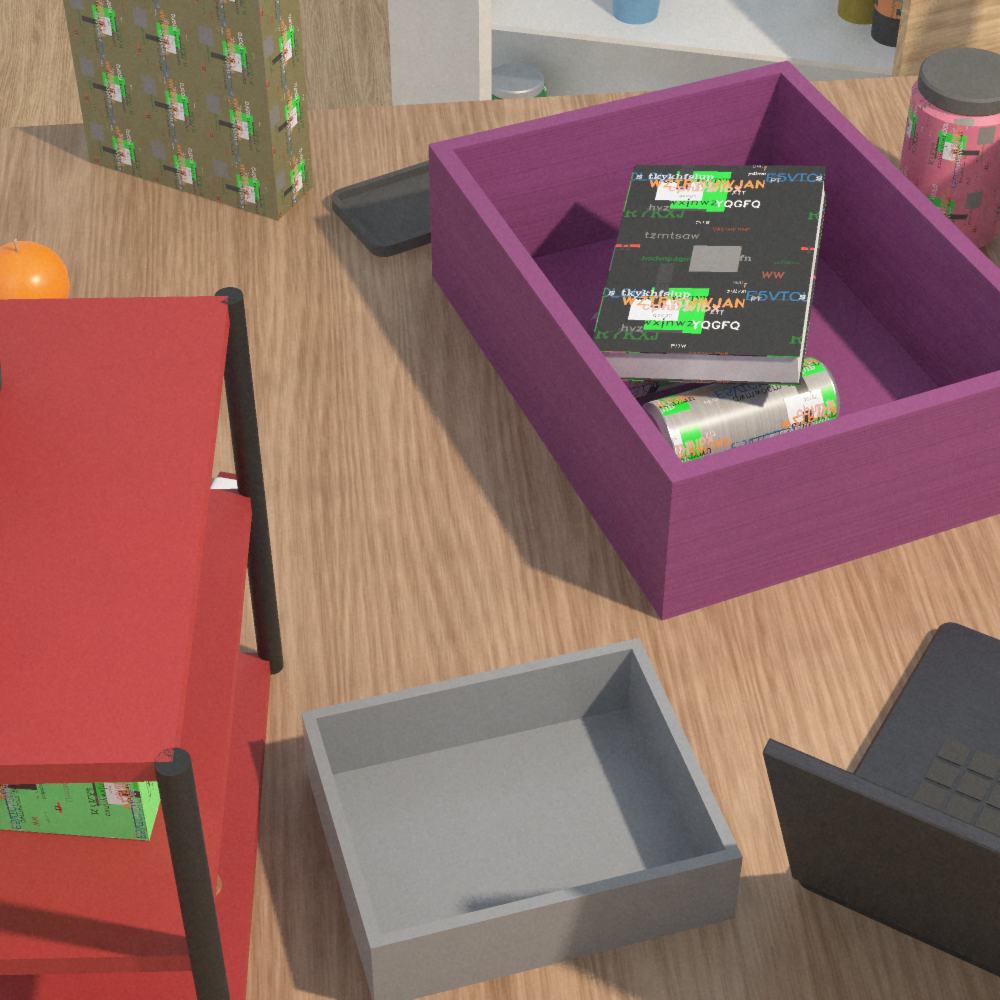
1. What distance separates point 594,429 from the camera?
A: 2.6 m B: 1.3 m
B
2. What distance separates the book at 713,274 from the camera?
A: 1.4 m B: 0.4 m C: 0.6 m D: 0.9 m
A
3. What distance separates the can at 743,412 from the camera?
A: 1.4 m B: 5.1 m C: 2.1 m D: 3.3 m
A
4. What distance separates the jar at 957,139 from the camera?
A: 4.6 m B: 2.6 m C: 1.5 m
C
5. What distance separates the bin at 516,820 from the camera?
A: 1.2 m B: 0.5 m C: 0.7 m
A
